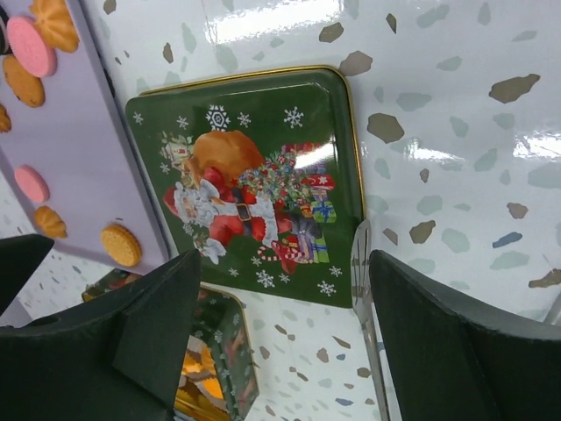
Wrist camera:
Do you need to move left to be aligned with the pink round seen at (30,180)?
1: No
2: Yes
2: Yes

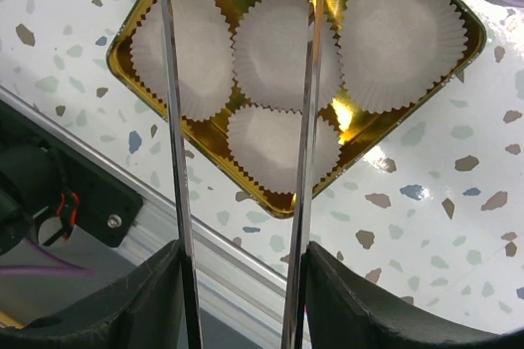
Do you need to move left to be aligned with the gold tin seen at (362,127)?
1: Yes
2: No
2: No

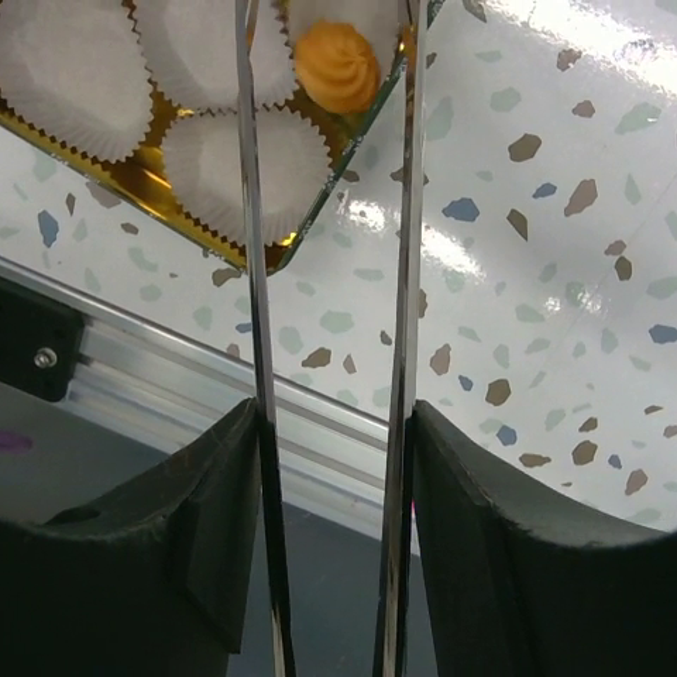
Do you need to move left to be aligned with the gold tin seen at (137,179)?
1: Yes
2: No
1: Yes

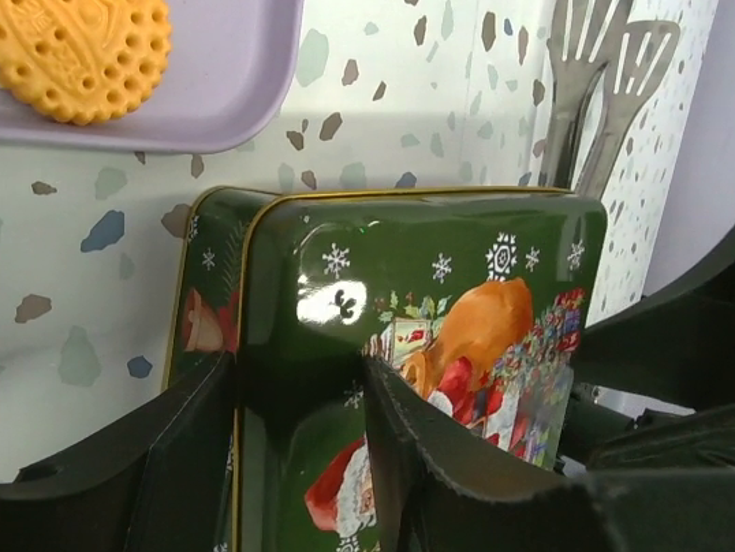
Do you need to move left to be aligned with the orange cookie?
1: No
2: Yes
2: Yes

